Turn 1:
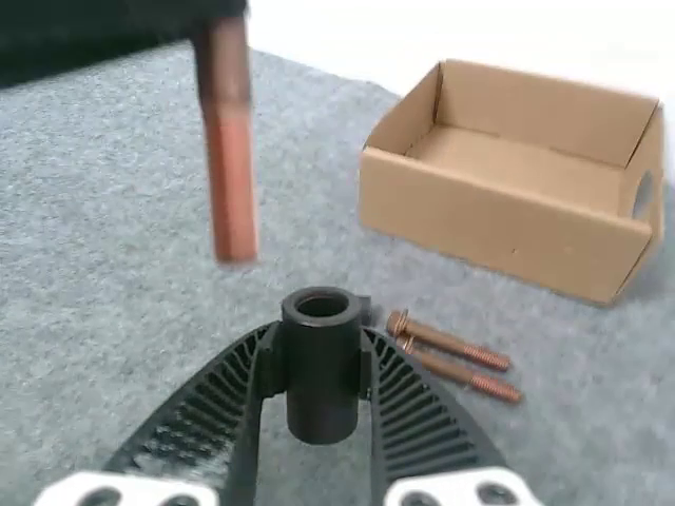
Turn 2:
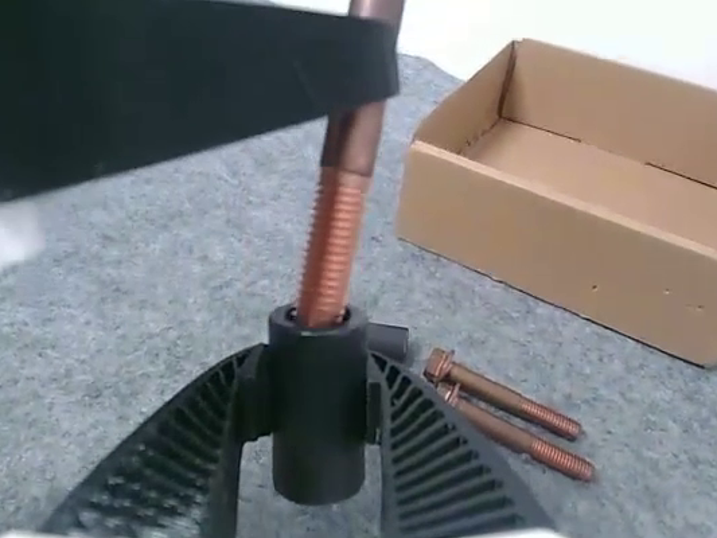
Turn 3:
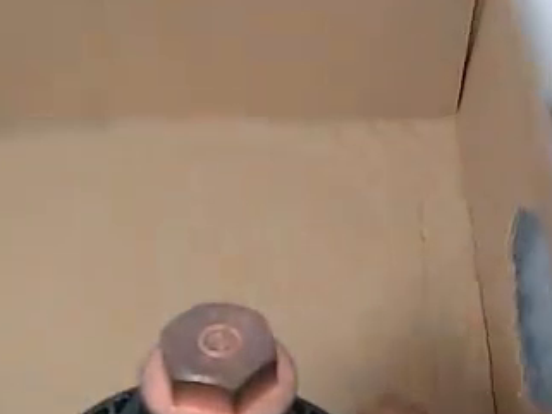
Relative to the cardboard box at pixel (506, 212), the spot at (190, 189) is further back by 5.1 centimetres.
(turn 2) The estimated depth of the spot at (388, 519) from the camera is 8.6 centimetres.
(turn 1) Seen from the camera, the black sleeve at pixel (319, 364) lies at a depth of 11.4 centimetres.
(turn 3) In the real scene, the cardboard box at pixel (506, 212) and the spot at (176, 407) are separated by 12.5 centimetres, point to point.
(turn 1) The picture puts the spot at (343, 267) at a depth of 34.1 centimetres.
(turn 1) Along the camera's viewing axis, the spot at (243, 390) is 10.3 centimetres out.
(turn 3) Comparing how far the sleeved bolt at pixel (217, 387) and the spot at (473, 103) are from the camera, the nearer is the sleeved bolt at pixel (217, 387).
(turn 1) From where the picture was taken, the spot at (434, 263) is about 34.7 centimetres away.
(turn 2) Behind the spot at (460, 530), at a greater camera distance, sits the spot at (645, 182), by 35.6 centimetres.
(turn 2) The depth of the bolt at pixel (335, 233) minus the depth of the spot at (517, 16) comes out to -37.0 centimetres.
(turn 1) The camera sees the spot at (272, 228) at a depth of 36.9 centimetres.
